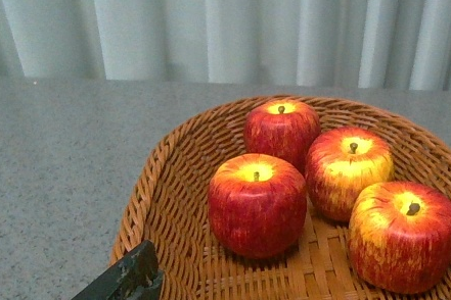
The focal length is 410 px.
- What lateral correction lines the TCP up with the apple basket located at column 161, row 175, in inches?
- Estimate: 4.0 in to the left.
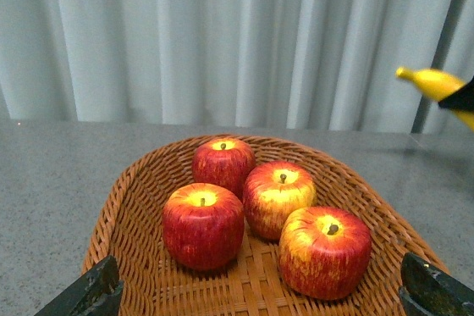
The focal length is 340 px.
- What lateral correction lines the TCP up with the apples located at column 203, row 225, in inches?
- Estimate: 0.9 in to the left.
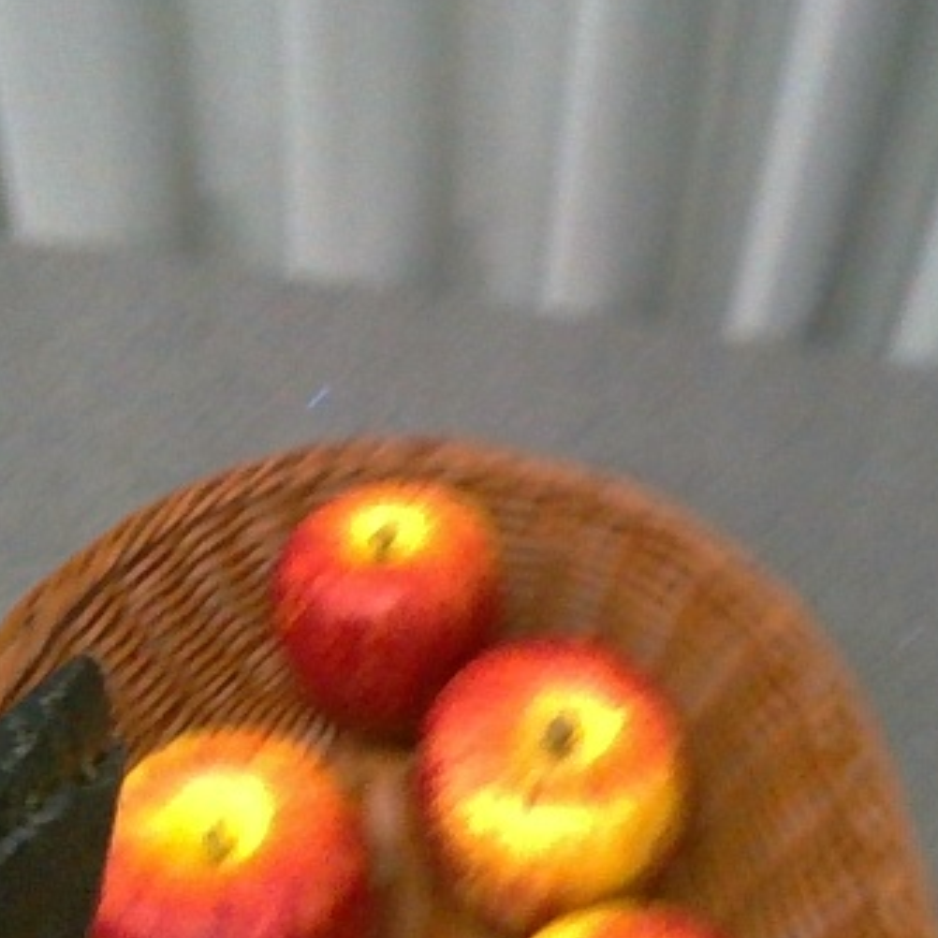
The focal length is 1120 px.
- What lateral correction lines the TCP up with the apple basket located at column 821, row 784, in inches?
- Estimate: 3.5 in to the right.
